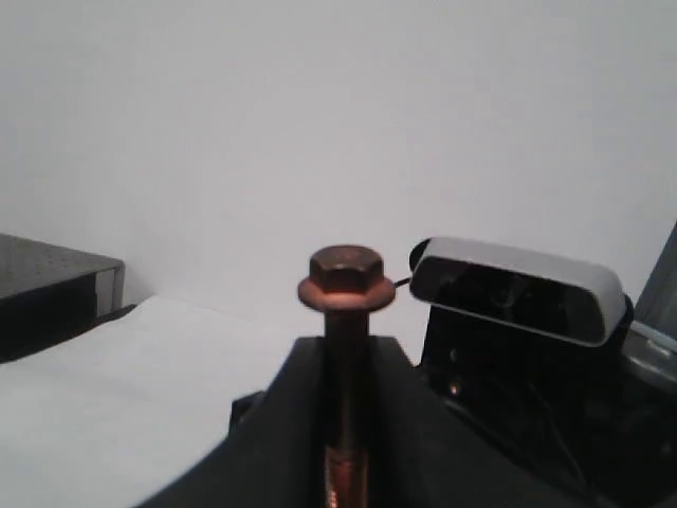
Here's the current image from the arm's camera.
**Question:** Is point (20, 367) out past 0.9 metres from the camera? (Y/N)
**Answer:** N

**Question:** What depth does the camera see point (29, 441) at? In m, please. Tell me briefly.
**Answer:** The depth is 0.430 metres.

**Question:** Please report the distance between the lens and point (68, 373). In m, please. Tell me briefly.
**Answer:** 0.543 metres.

